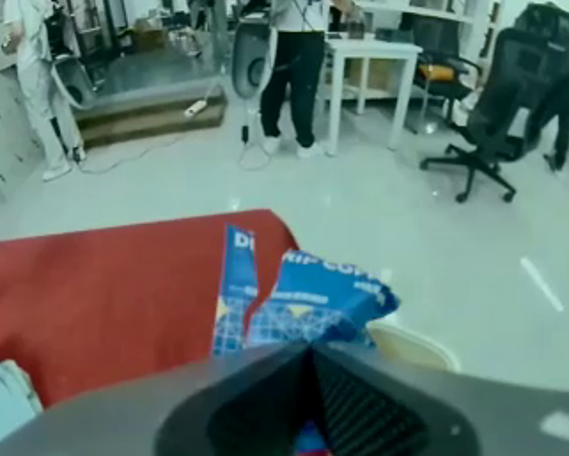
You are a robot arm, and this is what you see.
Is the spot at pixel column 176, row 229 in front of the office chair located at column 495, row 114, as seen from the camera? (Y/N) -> Y.
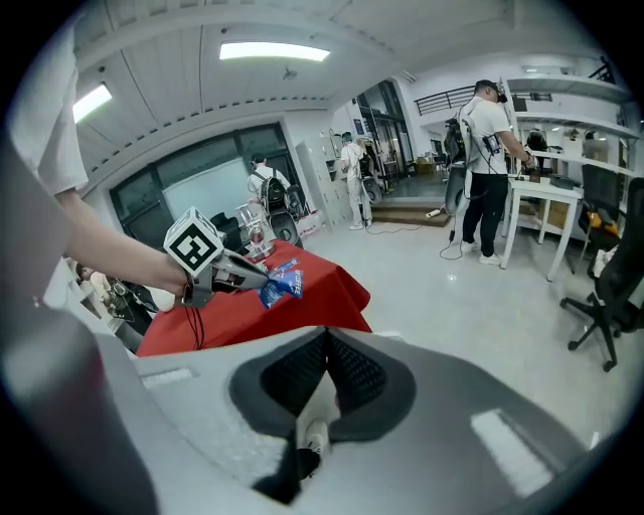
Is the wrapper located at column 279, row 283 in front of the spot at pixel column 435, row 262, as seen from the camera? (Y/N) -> Y.
